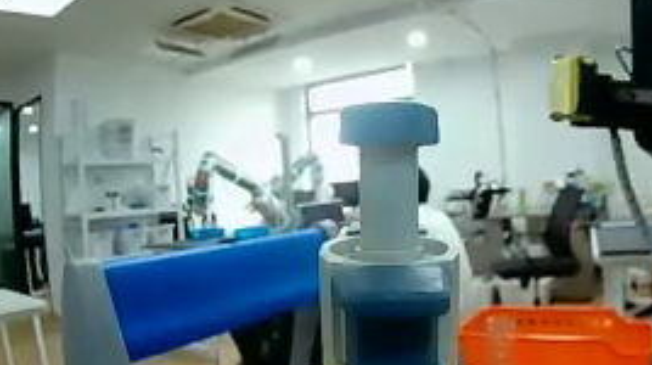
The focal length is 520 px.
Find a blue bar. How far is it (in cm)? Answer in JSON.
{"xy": [181, 295], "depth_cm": 34.5}
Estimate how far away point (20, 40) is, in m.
3.78
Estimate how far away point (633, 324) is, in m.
0.73
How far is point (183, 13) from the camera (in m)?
3.96
